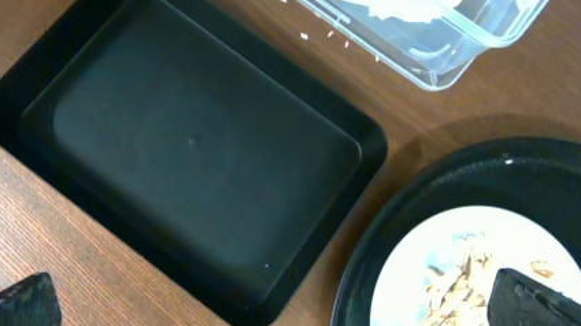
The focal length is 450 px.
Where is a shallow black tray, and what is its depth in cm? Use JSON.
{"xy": [214, 156], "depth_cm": 37.4}
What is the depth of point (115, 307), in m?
0.343
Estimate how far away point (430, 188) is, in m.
0.376
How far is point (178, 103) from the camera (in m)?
0.381
